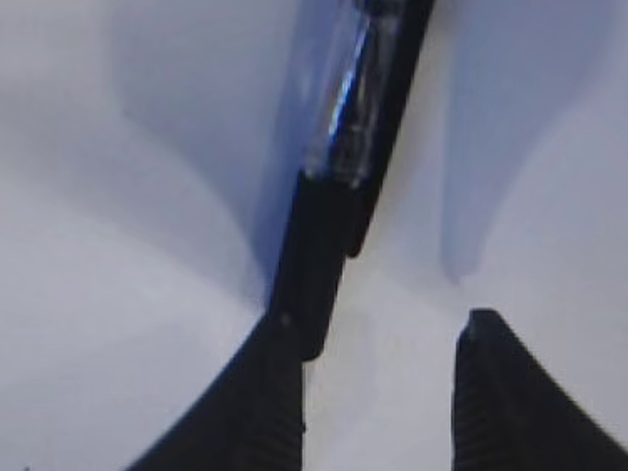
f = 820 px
<question>Distance of the spot at x=508, y=2 from the lens (centimeters)?</question>
<answer>11.7 cm</answer>
<question>Distance of the spot at x=346, y=124 from the lens (centimeters)?</question>
<answer>11.7 cm</answer>
<question>Distance of the spot at x=471, y=151 from the lens (centimeters)?</question>
<answer>12.7 cm</answer>
<question>Distance of the spot at x=343, y=212 from the lens (centimeters)?</question>
<answer>12.3 cm</answer>
<question>Distance of the spot at x=420, y=358 from the lens (centimeters)?</question>
<answer>14.3 cm</answer>
